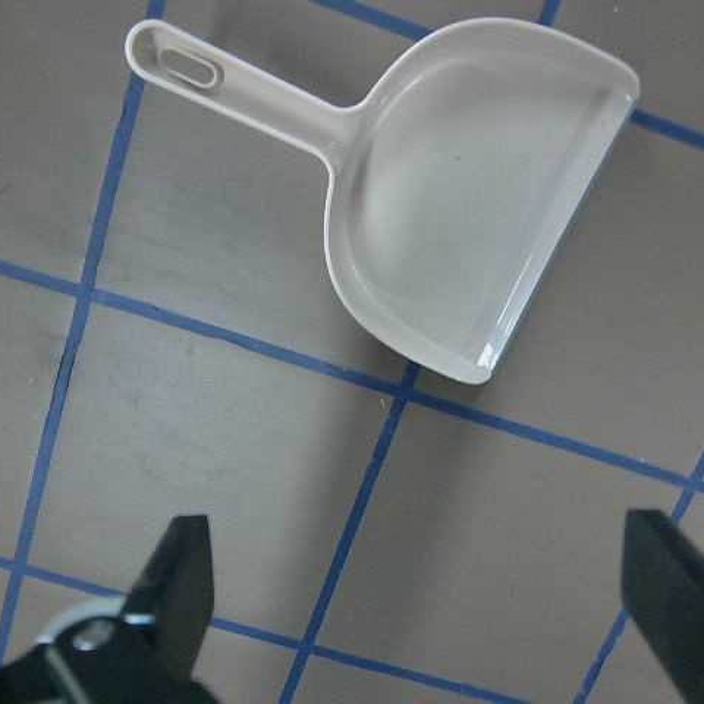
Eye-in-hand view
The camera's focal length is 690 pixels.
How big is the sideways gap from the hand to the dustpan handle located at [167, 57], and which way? left: 13.6 centimetres
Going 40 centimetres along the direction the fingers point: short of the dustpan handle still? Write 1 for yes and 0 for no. 0
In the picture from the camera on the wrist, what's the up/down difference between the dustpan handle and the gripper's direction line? up: 15.7 centimetres
